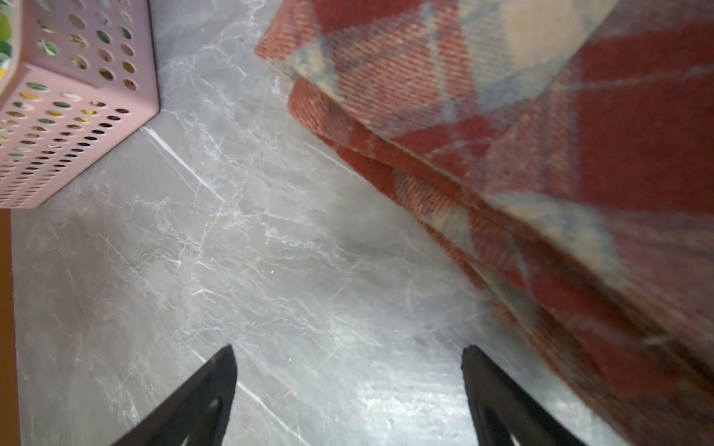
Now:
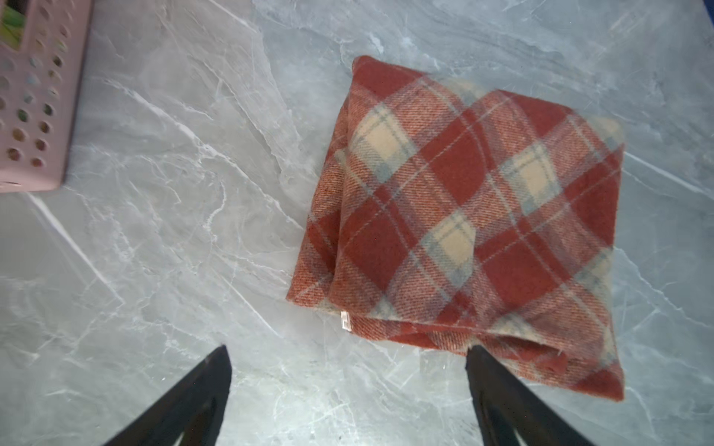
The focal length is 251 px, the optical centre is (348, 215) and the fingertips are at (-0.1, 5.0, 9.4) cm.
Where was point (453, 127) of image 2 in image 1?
out of view
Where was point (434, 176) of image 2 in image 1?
out of view
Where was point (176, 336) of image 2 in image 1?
[274, 224]
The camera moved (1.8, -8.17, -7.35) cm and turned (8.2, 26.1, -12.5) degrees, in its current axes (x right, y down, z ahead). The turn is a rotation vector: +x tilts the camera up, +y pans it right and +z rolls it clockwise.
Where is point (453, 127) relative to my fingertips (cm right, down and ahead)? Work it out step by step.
In image 1: out of view, so can't triangulate
Depth ≈ 19.6 cm
Right of the camera ≈ 8.2 cm
Down from the camera ≈ -6.5 cm
From the fingertips = (right, down, depth) - fingertips = (8.2, -6.5, 19.6) - (-0.1, 5.0, 9.4) = (8.3, -11.5, 10.2) cm
Between the fingers? no
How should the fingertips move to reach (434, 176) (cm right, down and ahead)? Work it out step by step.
In image 1: out of view, so can't triangulate
Depth ≈ 19.3 cm
Right of the camera ≈ 6.6 cm
Down from the camera ≈ -2.8 cm
From the fingertips = (right, down, depth) - fingertips = (6.6, -2.8, 19.3) - (-0.1, 5.0, 9.4) = (6.7, -7.8, 9.9) cm
Between the fingers? no
